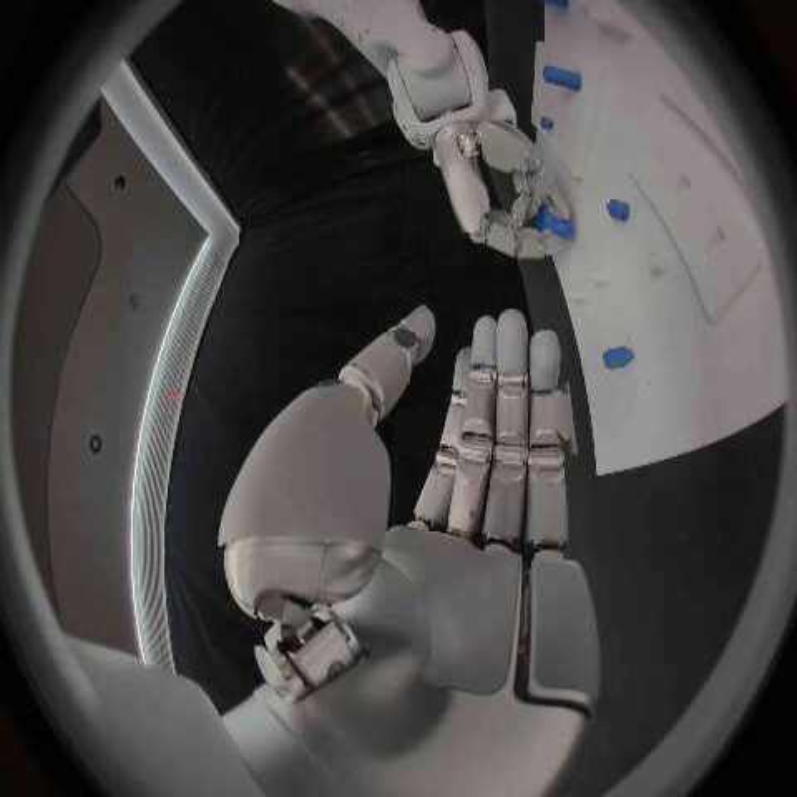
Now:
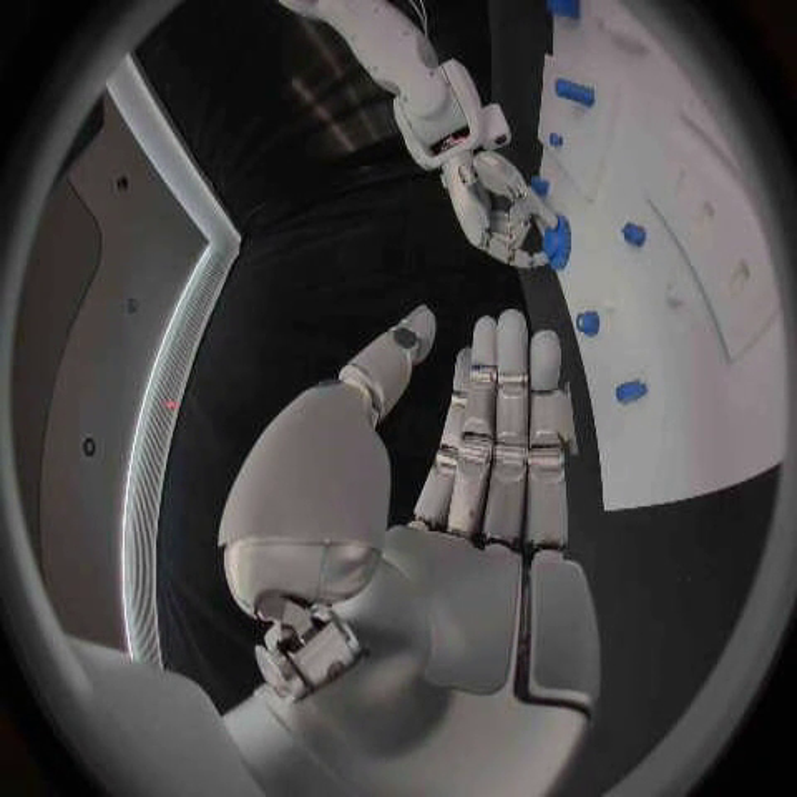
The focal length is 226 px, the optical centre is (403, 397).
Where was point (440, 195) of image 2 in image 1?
[437, 178]
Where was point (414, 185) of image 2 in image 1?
[411, 169]
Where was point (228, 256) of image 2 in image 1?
[227, 247]
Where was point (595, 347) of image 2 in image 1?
[584, 317]
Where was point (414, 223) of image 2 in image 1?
[412, 207]
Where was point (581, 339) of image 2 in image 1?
[572, 311]
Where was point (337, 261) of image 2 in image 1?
[337, 247]
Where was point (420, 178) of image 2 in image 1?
[419, 163]
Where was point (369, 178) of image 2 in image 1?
[366, 164]
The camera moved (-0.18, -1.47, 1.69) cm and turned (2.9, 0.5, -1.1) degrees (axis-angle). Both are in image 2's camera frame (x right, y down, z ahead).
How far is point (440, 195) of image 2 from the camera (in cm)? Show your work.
Match in image 1: (437, 178)
Lens distortion: too large to triangulate
Depth ≈ 91.3 cm
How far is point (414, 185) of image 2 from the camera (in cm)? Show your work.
Match in image 1: (411, 169)
Lens distortion: small
Without the rotation = (411, 169) rotated by (-2.9, -0.5, 1.1) degrees = (413, 191)
Shift in y = 191 − 185 = 6 px, too small to triangulate
Depth ≈ 99.3 cm
